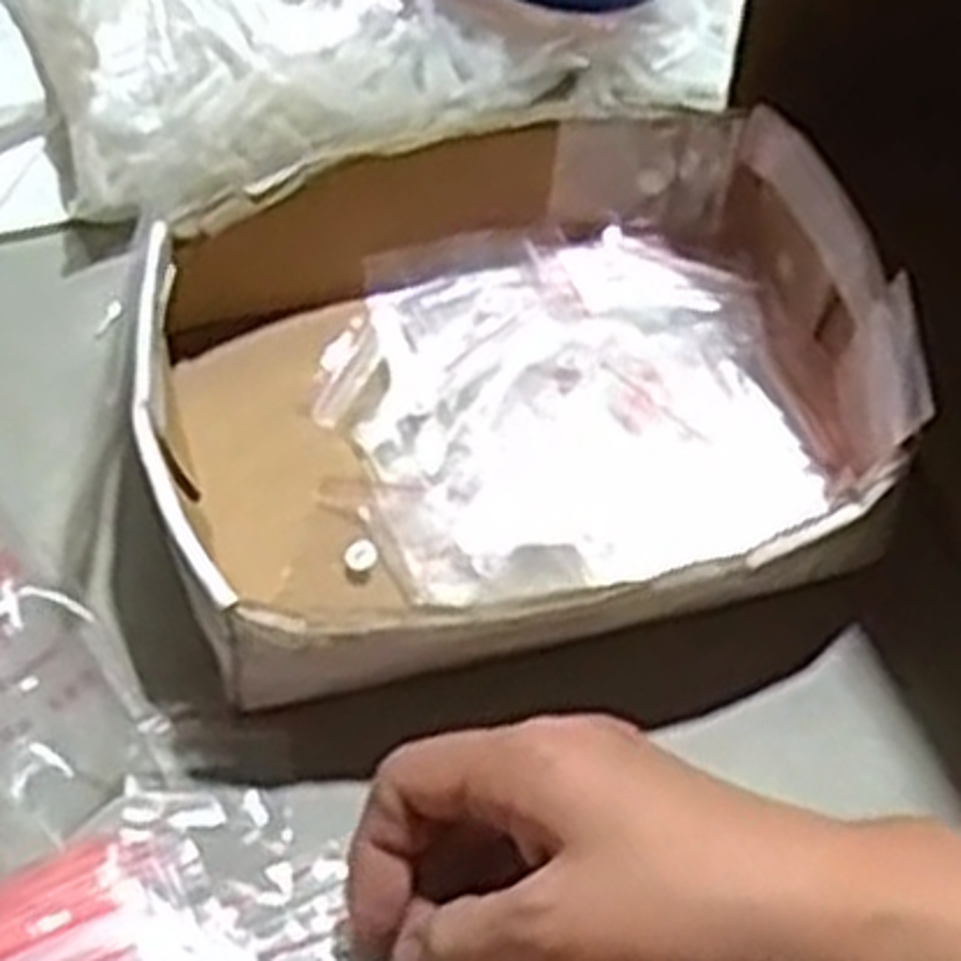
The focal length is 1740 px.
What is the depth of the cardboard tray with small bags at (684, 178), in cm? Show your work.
Endpoints: (142, 470), (914, 297)
Real span ≈ 25.6 cm
Span in pixels = √((914 - 142)² + (470 - 297)²) = 791 px
Distance from the camera = focal length × real span / span in pixels = 1740 × 25.6 / 791 = 56.3 cm
